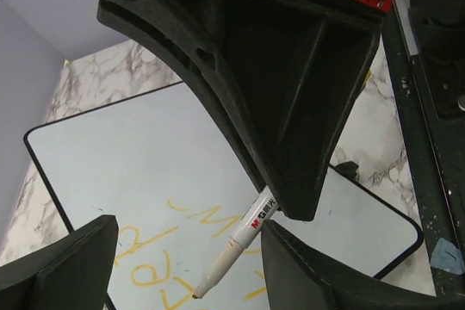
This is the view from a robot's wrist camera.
Q1. After applying np.flipud to the image, which would appear higher, the yellow writing at <156, 281> or the marker at <250, 226>? Return JSON.
A1. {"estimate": "the yellow writing"}

Q2. If the marker at <250, 226> were picked up and set down right beside the yellow writing at <156, 281>, would it have moved mostly away from the camera or toward the camera? Return JSON.
A2. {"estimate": "away from the camera"}

Q3. After turning this image 90 degrees to the right, is the yellow writing at <156, 281> in the top or bottom half? Return JSON.
A3. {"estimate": "top"}

Q4. If this image were projected onto a thin screen and watched from behind the screen, would the marker at <250, 226> appear to the left or right of the yellow writing at <156, 281>? Return JSON.
A4. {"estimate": "left"}

Q5. If the camera may only move in a straight line, which of the marker at <250, 226> or the yellow writing at <156, 281> is the longer trip to bump? Return JSON.
A5. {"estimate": "the yellow writing"}

